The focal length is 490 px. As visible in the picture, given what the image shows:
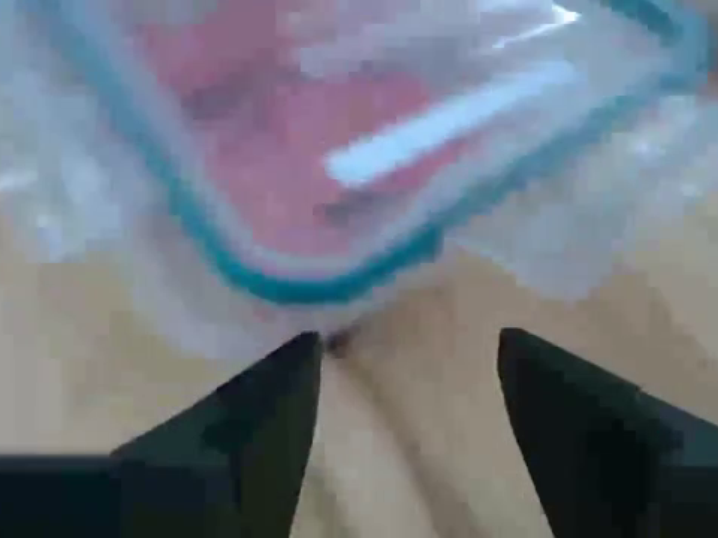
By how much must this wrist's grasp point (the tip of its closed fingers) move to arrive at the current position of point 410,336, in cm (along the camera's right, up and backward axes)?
(0.6, -0.6, -7.2)

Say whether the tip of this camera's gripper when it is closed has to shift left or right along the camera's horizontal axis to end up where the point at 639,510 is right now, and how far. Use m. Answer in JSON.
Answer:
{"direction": "right", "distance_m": 0.022}

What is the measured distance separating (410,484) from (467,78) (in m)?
0.20

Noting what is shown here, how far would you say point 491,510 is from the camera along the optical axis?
153 mm

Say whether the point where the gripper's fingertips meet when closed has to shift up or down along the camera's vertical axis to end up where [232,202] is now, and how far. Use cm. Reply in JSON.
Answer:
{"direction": "up", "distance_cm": 4.7}

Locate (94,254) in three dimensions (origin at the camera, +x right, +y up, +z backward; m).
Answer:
(-0.104, 0.006, -0.193)

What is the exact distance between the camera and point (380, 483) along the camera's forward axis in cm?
15.4

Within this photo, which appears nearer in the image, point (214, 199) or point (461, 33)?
point (214, 199)

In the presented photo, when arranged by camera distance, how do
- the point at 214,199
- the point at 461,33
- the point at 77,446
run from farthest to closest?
the point at 461,33 > the point at 214,199 > the point at 77,446

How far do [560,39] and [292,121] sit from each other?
16.7 centimetres

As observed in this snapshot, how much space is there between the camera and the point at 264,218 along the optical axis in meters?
0.20

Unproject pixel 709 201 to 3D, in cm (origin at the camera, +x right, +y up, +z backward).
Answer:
(16.8, 3.3, -22.6)

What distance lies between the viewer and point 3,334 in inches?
6.86

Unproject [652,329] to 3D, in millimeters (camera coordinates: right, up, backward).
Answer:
(118, -24, -190)

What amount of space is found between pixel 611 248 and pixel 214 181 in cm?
17.5

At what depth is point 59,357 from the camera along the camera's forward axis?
0.17 meters

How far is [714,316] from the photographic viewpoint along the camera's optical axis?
7.66 inches

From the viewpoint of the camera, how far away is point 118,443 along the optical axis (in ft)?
0.51

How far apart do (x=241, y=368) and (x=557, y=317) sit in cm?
12.2

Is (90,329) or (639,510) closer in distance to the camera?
(639,510)

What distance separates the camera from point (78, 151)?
22.1cm

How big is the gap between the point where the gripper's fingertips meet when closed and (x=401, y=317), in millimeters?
77

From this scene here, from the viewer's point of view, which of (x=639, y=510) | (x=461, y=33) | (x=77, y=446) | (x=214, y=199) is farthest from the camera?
(x=461, y=33)

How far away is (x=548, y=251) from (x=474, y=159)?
56mm

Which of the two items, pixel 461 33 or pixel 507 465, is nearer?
pixel 507 465

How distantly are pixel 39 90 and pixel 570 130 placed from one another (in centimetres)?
26.2

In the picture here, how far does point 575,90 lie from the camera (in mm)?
255
